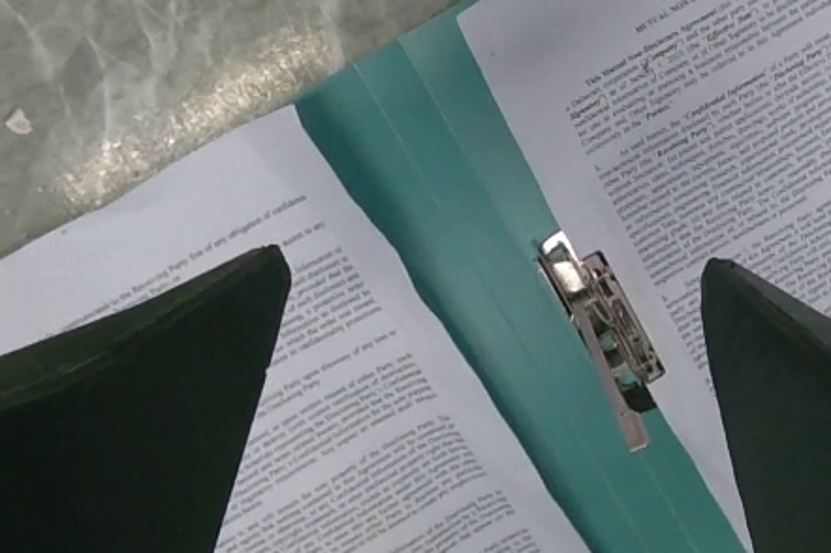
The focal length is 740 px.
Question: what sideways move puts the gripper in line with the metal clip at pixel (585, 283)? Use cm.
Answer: right 3.4

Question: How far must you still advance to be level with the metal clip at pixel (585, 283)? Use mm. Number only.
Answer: 91

